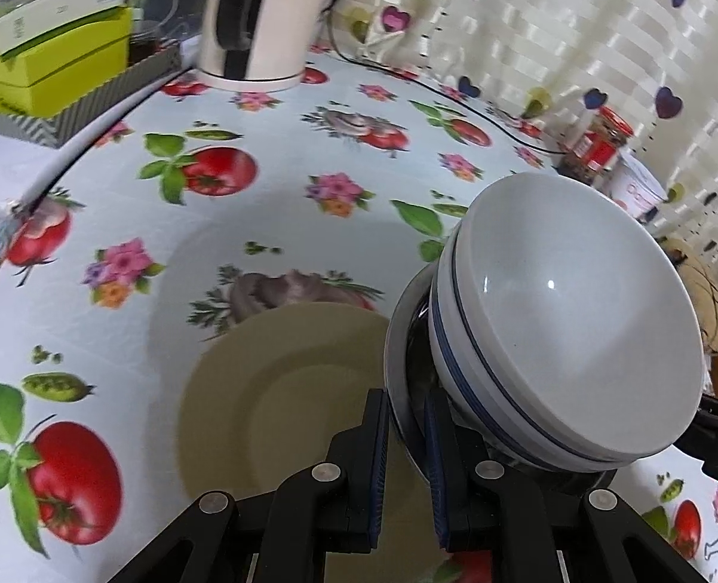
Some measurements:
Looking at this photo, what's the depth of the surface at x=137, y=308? ~0.197 m
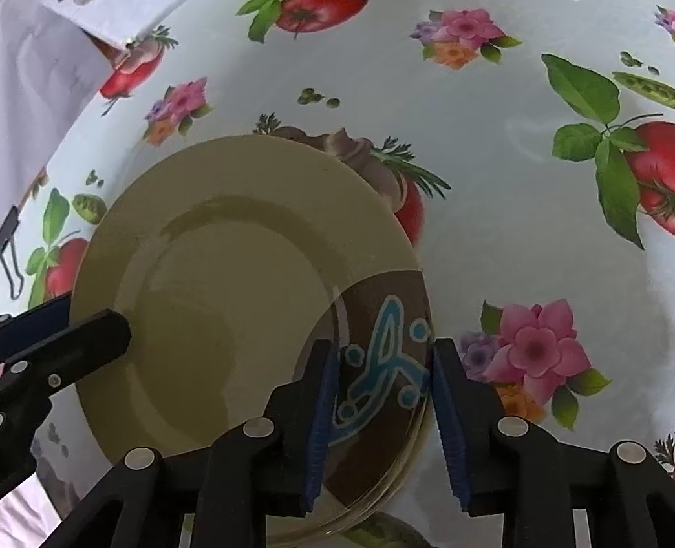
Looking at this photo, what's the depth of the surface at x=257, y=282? ~0.144 m
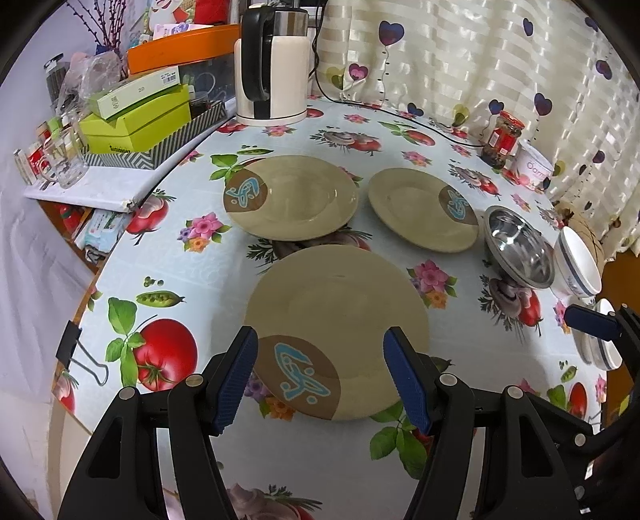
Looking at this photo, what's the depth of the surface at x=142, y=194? ~0.286 m
